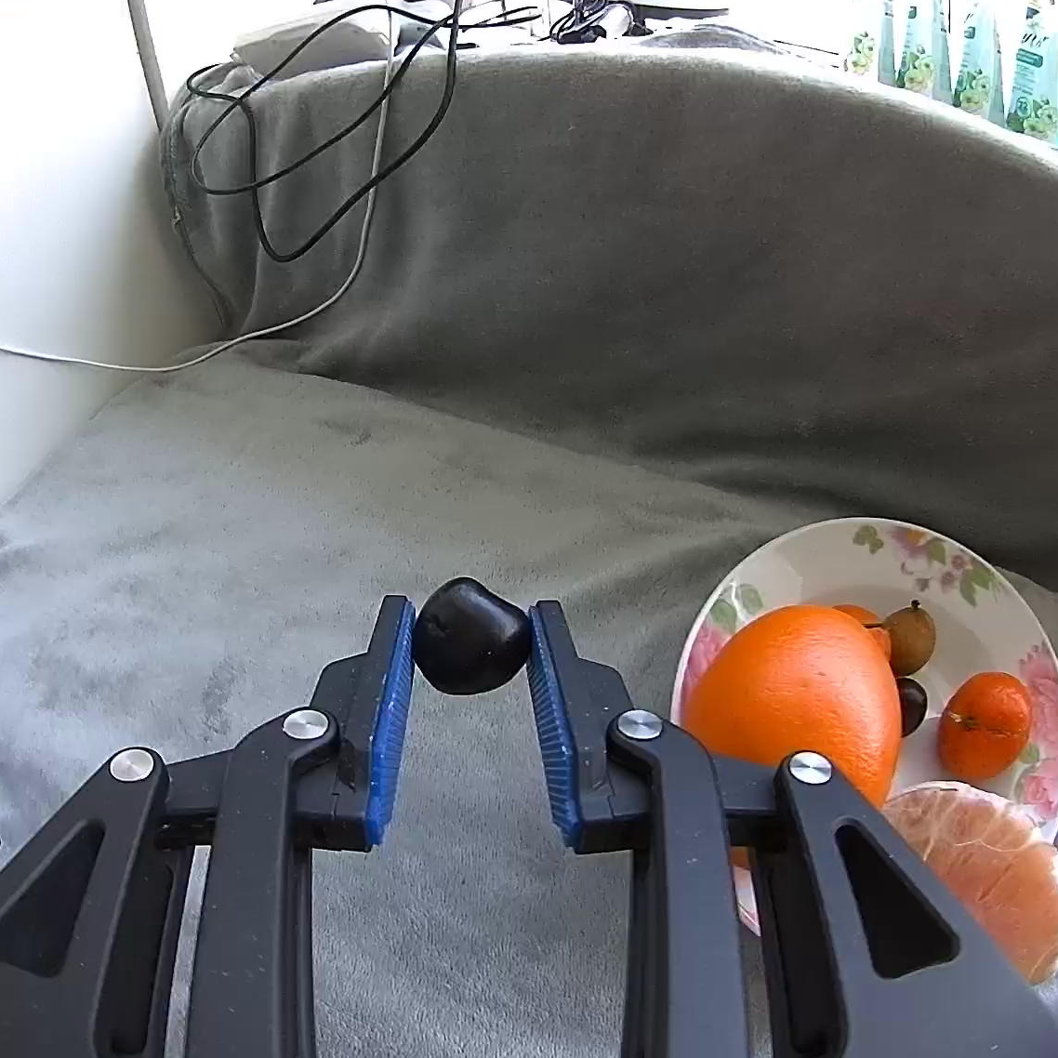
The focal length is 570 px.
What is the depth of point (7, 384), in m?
0.311
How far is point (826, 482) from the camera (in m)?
0.252
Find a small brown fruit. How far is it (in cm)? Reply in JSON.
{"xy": [910, 636], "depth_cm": 16.2}
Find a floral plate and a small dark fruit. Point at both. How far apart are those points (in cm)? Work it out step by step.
Floral plate: pixel (795, 562), depth ~ 19.7 cm
Small dark fruit: pixel (469, 650), depth ~ 11.1 cm
Gap in the image plane ~ 12.9 cm
Depth gap = 19.7 - 11.1 = 8.6 cm
Total distance = sqrt(gap in the image plane**2 + depth gap**2) = sqrt(12.9**2 + 8.6**2) = 15.5 cm
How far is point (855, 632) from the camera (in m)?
0.120
